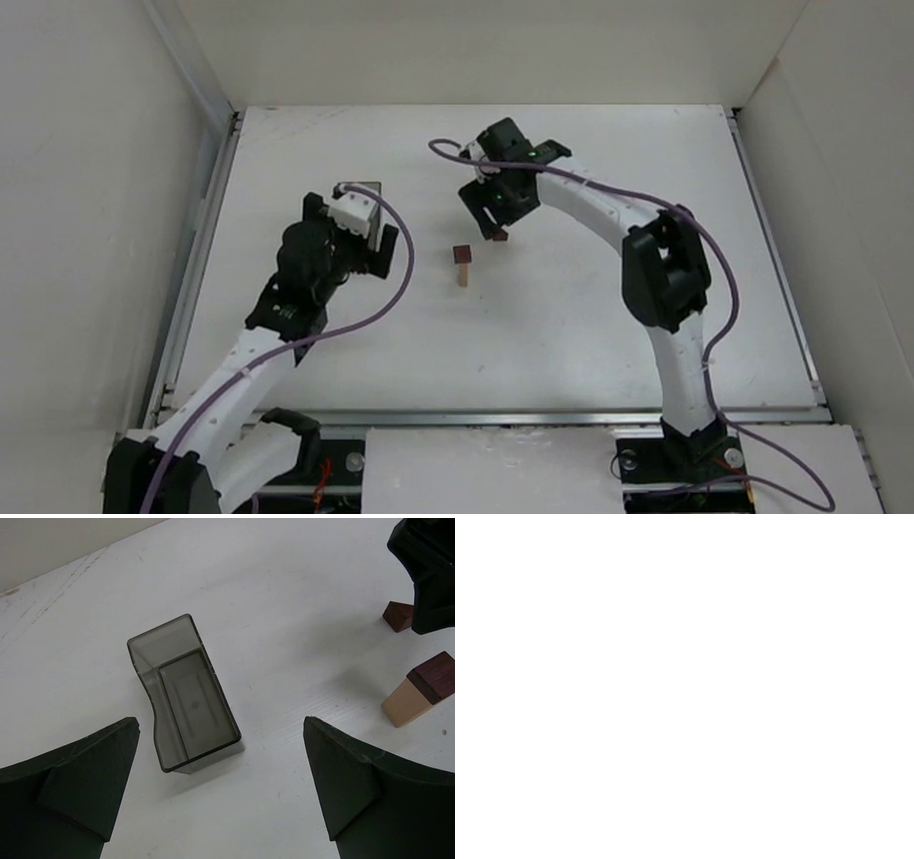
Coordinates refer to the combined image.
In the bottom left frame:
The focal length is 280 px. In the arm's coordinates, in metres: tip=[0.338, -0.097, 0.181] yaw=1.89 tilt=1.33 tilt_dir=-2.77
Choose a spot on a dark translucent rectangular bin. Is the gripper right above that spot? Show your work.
Dark translucent rectangular bin: pixel (188, 702)
Spot straight below the gripper: (252, 772)
Gap right in the picture ≈ -0.075 m
Gap up in the picture ≈ 0.085 m
Picture right, in the arm's axes = (cos(yaw), sin(yaw)) = (cos(1.89), sin(1.89)) = (-0.314, 0.949)
Picture up, in the arm's axes = (-sin(yaw), cos(yaw)) = (-0.949, -0.314)
Move = gap right · picture right + gap up · picture up = -0.075 · (-0.314, 0.949) + 0.085 · (-0.949, -0.314) = (-0.057, -0.098) m
New position = tip + move = (0.338, -0.097) + (-0.057, -0.098) = (0.281, -0.195) m
Length of the move = √((-0.057)² + (-0.098)²) = 0.113 m
Lined up (within 0.02 m)? 0.113 ≥ 0.02, so no
